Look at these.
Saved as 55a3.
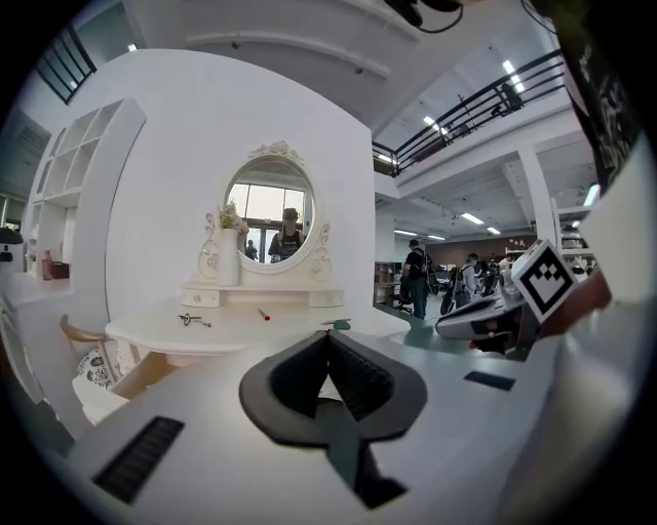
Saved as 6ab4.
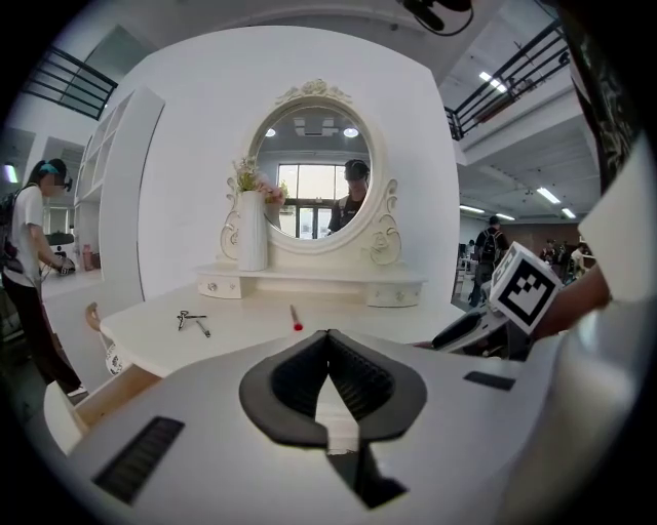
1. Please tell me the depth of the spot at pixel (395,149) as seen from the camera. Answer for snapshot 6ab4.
48.8 cm.
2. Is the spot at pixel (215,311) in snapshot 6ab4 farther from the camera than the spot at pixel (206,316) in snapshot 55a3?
No.
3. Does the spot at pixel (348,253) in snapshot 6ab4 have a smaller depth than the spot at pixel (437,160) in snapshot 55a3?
Yes.
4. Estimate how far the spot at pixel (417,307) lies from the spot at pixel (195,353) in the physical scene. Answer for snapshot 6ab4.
55.0 cm.
